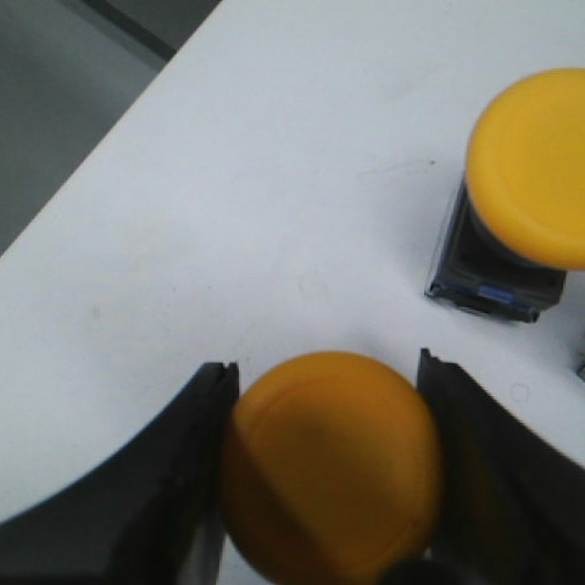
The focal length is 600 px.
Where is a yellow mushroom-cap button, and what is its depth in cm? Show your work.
Location: (332, 460)
Edge pixels: (221, 468), (440, 468)
Apparent size = 440 - 221 = 219 px
True size: about 3.7 cm
Depth = focal length * true size / apparent size = 600 * 3.7 / 219 = 10.1 cm
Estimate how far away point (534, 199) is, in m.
0.11
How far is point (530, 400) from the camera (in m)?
0.17
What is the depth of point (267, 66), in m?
0.20
